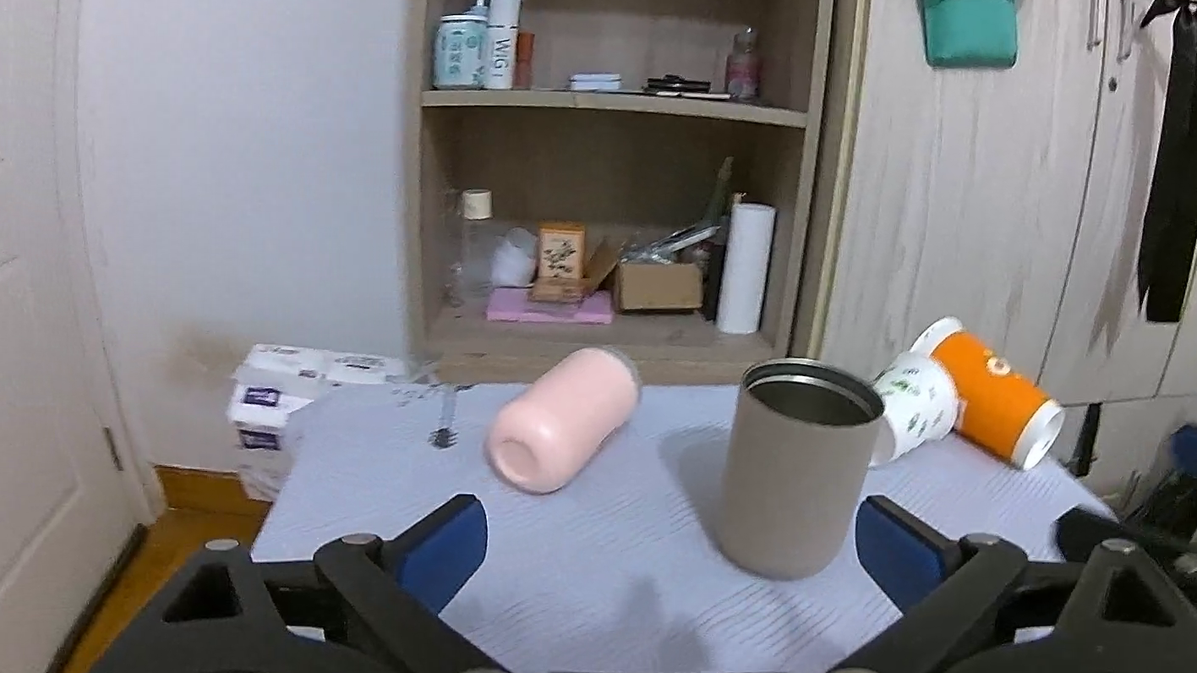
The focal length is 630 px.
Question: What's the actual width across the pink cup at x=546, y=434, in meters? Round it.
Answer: 0.06 m

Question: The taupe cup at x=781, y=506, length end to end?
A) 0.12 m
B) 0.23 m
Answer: A

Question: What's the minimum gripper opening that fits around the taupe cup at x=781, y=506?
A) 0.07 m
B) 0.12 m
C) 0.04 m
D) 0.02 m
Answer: A

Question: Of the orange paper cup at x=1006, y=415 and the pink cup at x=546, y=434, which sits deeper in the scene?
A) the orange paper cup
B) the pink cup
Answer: A

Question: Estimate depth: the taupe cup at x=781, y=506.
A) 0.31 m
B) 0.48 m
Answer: A

